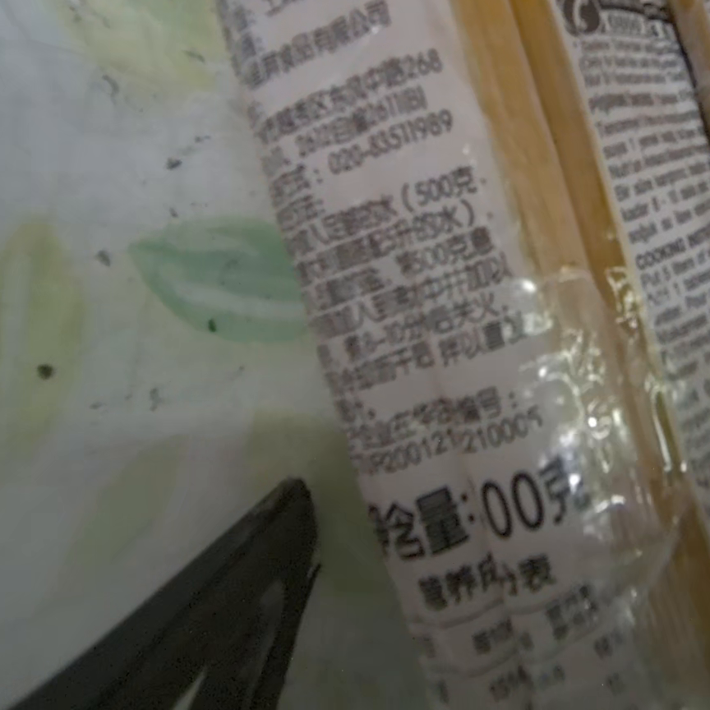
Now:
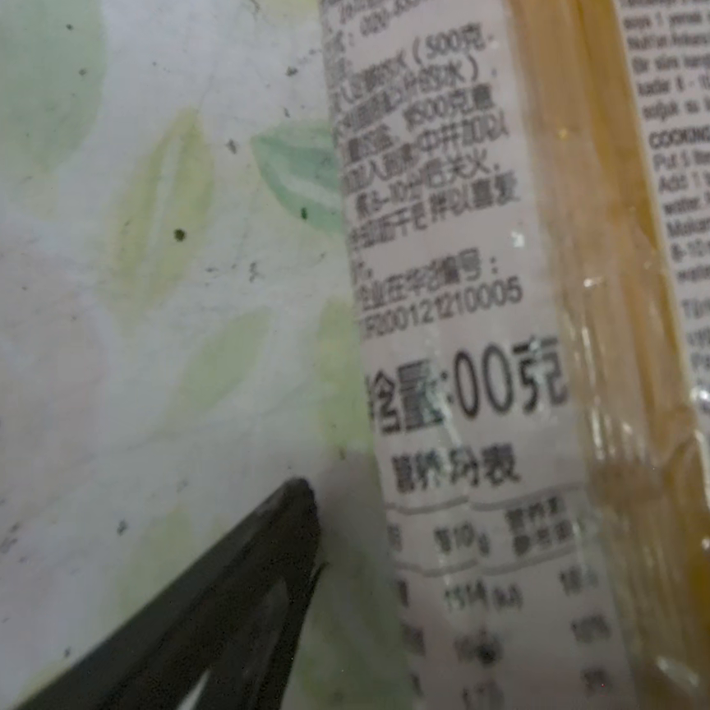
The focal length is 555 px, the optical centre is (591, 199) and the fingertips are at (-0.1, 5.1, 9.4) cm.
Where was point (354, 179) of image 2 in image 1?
[339, 321]
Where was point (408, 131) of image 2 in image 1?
[404, 276]
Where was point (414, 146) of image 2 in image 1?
[411, 290]
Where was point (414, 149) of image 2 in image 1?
[411, 292]
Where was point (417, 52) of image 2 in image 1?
[406, 198]
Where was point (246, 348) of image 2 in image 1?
[158, 483]
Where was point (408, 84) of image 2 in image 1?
[401, 231]
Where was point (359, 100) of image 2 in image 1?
[337, 242]
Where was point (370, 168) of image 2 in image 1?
[358, 310]
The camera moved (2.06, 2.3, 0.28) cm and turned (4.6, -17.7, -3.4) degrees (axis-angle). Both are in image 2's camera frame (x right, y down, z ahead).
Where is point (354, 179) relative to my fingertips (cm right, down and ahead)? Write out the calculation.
In image 1: (339, 321)
Lens distortion: small
With the camera's turn undone = (339, 321) rotated by (-4.6, 17.7, 3.4) degrees = (515, 347)
Disparity in y = 347 − 179 = 168 px
Pixels from centre = 347 − 199 = 148 px
Depth = (focal length × move down − pixels from centre × move ahead) / disparity = (555 × 2.3 − 148 × 0.28) / 168 = (1276.5 − 41.44) / 168 = 1235.06 / 168 = 7.4 cm
Right of the camera = (x − centre x) × depth / focal length = (354 − 591) × 7.4 / 555 = -3.2 cm
Down from the camera = (y − centre y) × depth / focal length = (179 − 199) × 7.4 / 555 = -0.3 cm
From the fingertips = (right, down, depth) − fingertips = (-3.2, -0.3, 7.4) − (-0.1, 5.1, 9.4) = (-3.1, -5.4, -2.0) cm
Between the fingers? no
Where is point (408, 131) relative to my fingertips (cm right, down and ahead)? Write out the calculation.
In image 1: (404, 276)
Lens distortion: small
With the camera's turn undone = (404, 276) rotated by (-4.6, 17.7, 3.4) degrees = (576, 311)
Disparity in y = 311 − 131 = 180 px
Pixels from centre = 311 − 199 = 112 px
Depth = (focal length × move down − pixels from centre × move ahead) / disparity = (555 × 2.3 − 112 × 0.28) / 180 = (1276.5 − 31.36) / 180 = 1245.14 / 180 = 6.9 cm
Right of the camera = (x − centre x) × depth / focal length = (408 − 591) × 6.9 / 555 = -2.3 cm
Down from the camera = (y − centre y) × depth / focal length = (131 − 199) × 6.9 / 555 = -0.8 cm
From the fingertips = (right, down, depth) − fingertips = (-2.3, -0.8, 6.9) − (-0.1, 5.1, 9.4) = (-2.2, -5.9, -2.5) cm
Between the fingers? no
